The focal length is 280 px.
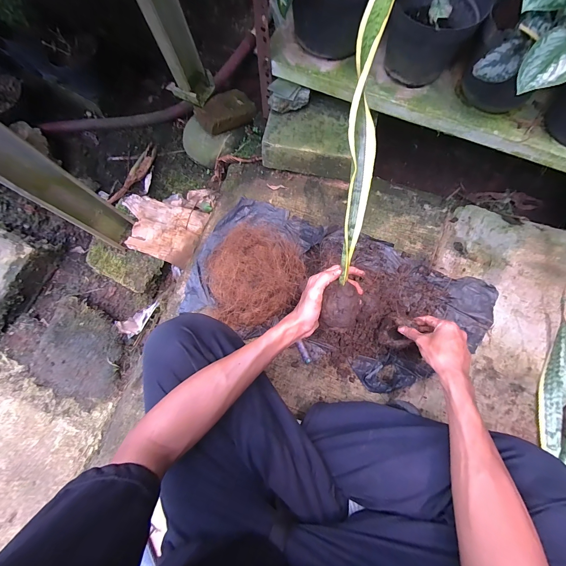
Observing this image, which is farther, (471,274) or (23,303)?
(23,303)

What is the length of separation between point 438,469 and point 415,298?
13.45 inches

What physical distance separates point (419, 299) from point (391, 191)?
0.953 feet

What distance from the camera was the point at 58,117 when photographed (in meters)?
0.944

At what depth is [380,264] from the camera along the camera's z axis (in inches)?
25.71

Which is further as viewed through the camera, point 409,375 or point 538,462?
point 409,375

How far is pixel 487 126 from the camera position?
569mm

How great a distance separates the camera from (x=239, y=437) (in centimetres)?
40.6

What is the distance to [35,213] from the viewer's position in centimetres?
79.3

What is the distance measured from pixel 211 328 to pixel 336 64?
629mm

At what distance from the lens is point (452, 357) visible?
417 mm

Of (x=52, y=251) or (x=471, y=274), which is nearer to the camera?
(x=471, y=274)

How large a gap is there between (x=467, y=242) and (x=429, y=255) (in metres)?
0.104

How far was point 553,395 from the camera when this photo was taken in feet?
1.825

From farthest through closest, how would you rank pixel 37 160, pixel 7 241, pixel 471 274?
pixel 7 241 → pixel 471 274 → pixel 37 160

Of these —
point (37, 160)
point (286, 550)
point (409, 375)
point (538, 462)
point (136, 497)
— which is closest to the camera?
point (136, 497)

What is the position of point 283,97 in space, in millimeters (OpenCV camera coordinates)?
(2, -433, 649)

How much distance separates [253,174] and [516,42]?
1.792 ft

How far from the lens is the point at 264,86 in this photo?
2.267ft

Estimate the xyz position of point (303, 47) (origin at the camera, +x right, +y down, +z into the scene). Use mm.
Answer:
(45, -525, 619)

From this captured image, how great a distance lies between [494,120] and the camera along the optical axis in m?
0.574

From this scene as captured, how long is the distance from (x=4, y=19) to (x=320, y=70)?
2.906 ft

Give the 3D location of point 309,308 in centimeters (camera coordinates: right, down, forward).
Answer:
(3.8, 3.7, 39.9)
